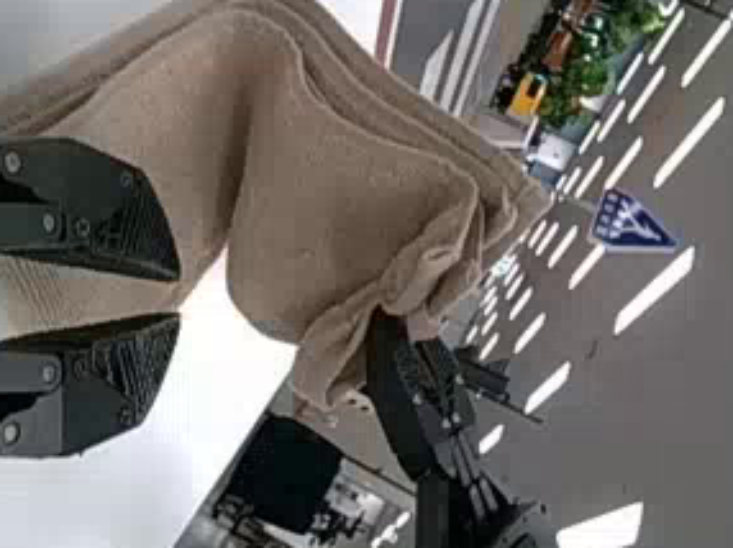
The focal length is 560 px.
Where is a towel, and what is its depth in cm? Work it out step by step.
Position in the image: (319, 175)
Opposite edges: (49, 72), (366, 323)
Span in the image = sqrt((366 - 49)^2 + (323 - 72)^2) = 404 px
True span: about 18.0 cm
Distance from the camera = focal length * true span / span in the image = 560 * 18.0 / 404 = 25.0 cm
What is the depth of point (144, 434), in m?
0.477
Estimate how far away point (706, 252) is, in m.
4.588
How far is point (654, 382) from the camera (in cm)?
435.5
